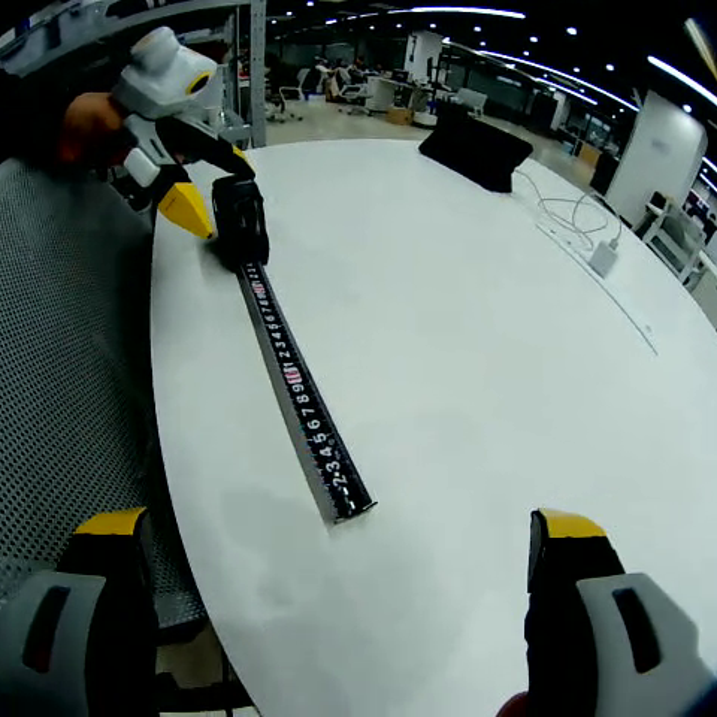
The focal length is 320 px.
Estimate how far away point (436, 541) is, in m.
0.169
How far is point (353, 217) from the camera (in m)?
0.373
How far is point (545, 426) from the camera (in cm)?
21.7
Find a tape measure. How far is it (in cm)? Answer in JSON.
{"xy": [330, 471], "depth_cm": 18.1}
